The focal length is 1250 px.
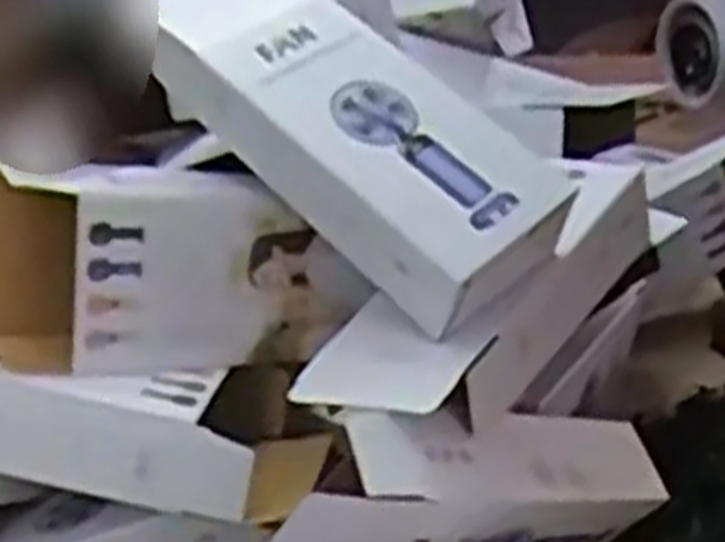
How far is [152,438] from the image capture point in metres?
0.657

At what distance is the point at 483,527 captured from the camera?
0.662 meters

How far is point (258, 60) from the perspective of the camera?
685mm

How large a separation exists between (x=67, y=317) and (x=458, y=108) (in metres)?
0.242

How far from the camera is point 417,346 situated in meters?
0.652

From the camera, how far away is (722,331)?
1084mm

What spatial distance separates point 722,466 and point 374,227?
284 millimetres

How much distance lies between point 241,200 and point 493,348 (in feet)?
0.540

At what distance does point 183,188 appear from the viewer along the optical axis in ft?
2.274

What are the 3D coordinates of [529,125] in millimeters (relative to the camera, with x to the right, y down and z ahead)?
(118, -103, 888)

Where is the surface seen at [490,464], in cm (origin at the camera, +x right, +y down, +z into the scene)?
(6.7, 10.1, 65.1)

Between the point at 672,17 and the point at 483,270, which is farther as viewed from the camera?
the point at 672,17

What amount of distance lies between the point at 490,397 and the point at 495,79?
1.686 ft

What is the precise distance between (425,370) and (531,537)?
4.83 inches

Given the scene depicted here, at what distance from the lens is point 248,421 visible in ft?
2.410

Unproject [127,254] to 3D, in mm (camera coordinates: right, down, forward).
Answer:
(-127, -9, 681)

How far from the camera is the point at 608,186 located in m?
0.767

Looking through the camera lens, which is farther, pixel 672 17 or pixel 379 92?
pixel 672 17

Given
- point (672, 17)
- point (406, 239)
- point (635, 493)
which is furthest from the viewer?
point (672, 17)

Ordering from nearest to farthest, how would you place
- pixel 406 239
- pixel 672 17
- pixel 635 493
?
1. pixel 406 239
2. pixel 635 493
3. pixel 672 17

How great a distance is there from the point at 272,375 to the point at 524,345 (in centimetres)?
15.3

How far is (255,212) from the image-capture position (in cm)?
70.4

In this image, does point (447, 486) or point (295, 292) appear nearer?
point (447, 486)
